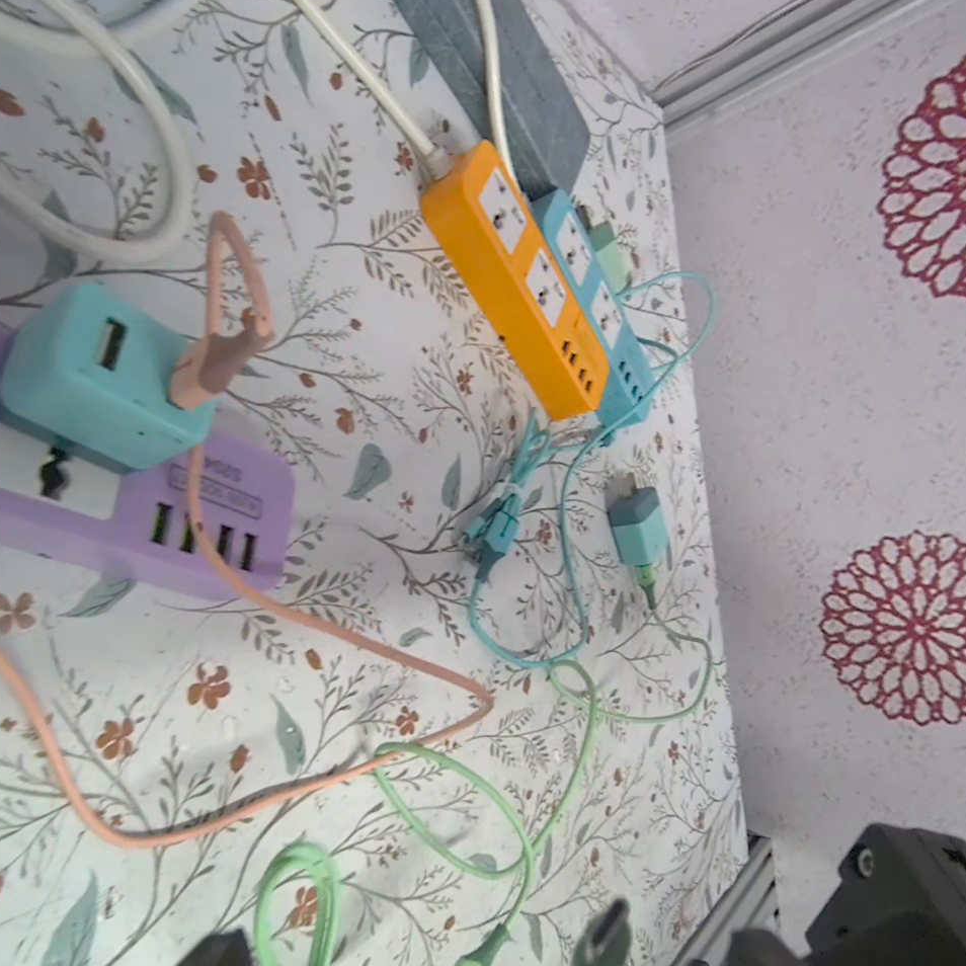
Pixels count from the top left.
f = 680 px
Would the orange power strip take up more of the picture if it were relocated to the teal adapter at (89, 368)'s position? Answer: Yes
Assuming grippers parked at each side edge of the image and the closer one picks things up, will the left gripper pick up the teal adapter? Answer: Yes
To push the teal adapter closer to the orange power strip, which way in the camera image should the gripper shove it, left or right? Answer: Right
